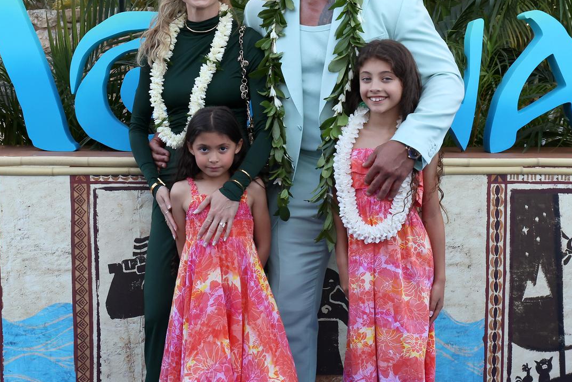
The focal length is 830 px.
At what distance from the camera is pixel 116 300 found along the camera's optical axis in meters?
3.43

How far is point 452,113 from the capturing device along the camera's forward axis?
9.14 feet

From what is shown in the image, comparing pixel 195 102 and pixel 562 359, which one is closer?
pixel 195 102

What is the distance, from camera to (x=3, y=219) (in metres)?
3.38

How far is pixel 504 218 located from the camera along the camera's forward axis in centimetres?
344

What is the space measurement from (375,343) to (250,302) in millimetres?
443

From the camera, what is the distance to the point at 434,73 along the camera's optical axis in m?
2.86

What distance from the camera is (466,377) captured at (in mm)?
3515

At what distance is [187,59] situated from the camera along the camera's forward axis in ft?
9.59

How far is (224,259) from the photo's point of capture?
2851 millimetres

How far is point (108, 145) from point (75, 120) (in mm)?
457

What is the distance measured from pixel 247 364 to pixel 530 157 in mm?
1445

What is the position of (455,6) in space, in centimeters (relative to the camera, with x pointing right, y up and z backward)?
(103, 112, -506)

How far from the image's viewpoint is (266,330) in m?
2.90

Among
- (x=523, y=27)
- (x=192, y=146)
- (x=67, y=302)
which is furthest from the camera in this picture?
(x=523, y=27)

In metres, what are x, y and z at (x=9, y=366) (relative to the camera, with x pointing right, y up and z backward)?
(-1.14, -0.72, -3.46)

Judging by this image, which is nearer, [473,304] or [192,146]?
[192,146]

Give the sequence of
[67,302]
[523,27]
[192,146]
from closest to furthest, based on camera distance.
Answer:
[192,146] < [67,302] < [523,27]

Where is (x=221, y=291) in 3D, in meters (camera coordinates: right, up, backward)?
(-0.22, -0.33, -2.84)

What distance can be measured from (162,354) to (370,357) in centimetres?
75

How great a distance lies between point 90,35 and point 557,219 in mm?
2077

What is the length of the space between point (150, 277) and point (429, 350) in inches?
39.7

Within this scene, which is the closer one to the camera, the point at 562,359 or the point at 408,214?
the point at 408,214
